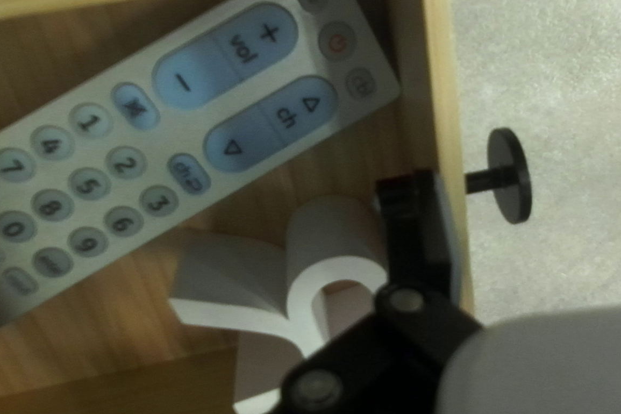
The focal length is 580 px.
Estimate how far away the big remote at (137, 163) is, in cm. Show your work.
True size ≈ 4.8 cm
Edge pixels: (89, 80), (173, 226)
Size in pixels = √((173 - 89)² + (226 - 80)²) = 168 px
Distance from the camera = focal length · true size / size in pixels = 580 · 4.8 / 168 = 16.6 cm
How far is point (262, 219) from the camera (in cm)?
19.9
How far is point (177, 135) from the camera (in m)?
0.166
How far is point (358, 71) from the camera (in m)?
0.167
